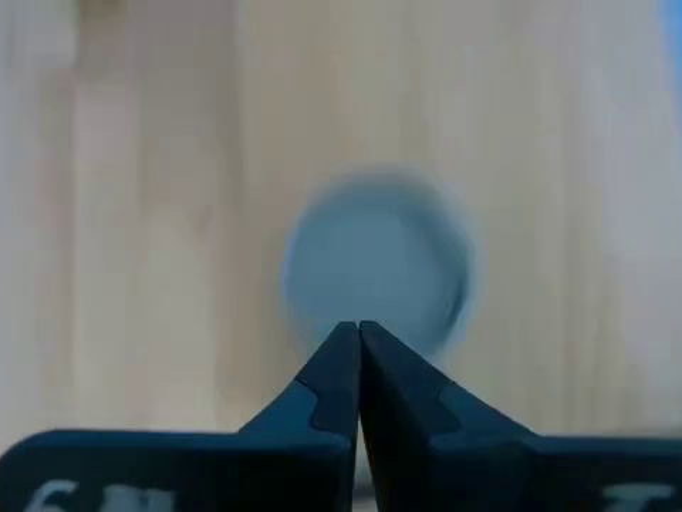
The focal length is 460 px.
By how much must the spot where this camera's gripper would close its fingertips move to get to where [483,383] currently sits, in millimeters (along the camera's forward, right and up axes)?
(70, 52, -29)

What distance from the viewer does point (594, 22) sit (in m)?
0.210

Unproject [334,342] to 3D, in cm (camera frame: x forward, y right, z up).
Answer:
(9.1, -0.1, -1.7)

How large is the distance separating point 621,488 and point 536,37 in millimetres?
213

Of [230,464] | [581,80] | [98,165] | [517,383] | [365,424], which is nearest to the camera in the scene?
[230,464]

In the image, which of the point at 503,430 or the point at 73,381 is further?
the point at 73,381

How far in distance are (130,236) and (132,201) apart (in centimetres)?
2.6

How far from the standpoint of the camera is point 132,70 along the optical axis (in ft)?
1.100

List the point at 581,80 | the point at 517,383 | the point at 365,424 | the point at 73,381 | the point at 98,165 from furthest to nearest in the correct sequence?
the point at 98,165 > the point at 73,381 > the point at 581,80 > the point at 517,383 > the point at 365,424

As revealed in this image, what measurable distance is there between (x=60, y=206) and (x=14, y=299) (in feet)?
0.231

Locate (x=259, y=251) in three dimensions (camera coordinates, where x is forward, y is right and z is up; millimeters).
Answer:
(325, -59, 4)

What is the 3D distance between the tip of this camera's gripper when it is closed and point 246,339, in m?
0.219

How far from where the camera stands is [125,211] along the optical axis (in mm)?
318

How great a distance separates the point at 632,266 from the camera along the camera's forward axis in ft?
0.638

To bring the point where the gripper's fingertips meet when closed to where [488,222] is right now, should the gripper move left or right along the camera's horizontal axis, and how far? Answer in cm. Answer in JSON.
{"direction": "right", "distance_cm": 5.6}

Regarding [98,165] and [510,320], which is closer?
[510,320]

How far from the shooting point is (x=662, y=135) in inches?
8.07

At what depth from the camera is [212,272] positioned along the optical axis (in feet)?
1.045

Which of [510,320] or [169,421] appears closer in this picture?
[510,320]

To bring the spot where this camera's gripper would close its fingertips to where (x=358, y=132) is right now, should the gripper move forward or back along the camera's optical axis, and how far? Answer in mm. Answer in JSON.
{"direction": "forward", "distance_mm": 80}

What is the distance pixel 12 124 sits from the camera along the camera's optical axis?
1.041 ft

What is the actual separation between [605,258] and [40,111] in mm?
368

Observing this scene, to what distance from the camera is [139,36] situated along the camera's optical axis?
1.117 ft

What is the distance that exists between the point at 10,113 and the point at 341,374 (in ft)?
1.194

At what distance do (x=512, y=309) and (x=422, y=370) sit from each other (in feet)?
0.393

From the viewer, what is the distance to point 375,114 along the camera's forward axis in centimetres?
19.2

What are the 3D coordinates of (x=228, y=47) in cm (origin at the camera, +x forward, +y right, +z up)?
(34.8, -8.7, 16.0)
